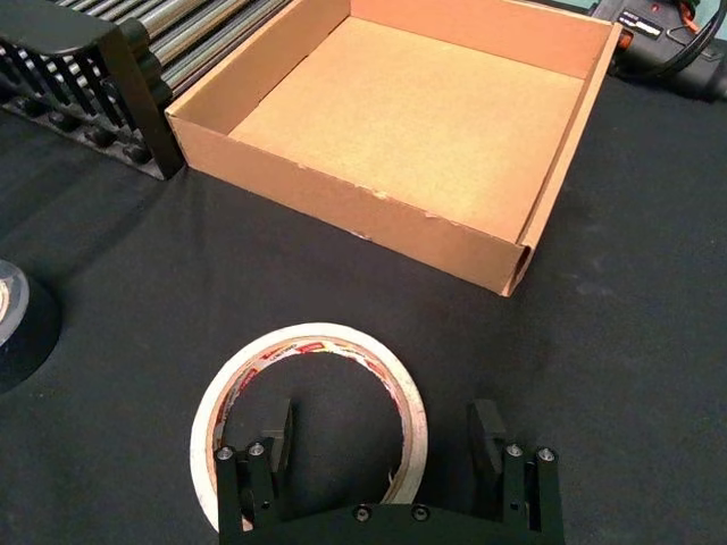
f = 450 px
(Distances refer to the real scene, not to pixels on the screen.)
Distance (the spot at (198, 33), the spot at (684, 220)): 33.8 centimeters.
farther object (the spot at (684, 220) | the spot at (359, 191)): The spot at (684, 220).
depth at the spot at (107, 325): 20.9 centimeters.
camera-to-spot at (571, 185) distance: 25.4 centimeters.
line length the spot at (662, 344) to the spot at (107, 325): 25.6 centimeters.
